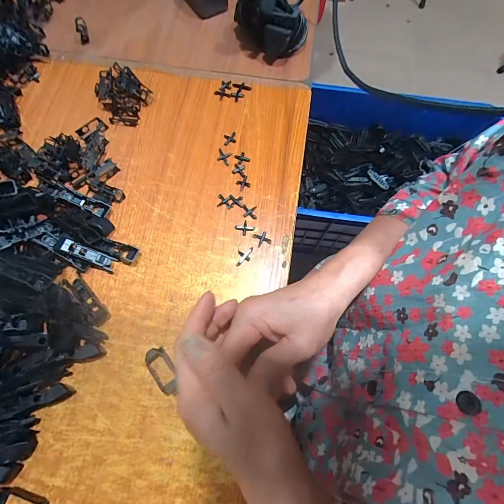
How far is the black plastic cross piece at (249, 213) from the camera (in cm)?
38.4
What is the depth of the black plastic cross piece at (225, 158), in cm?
41.2
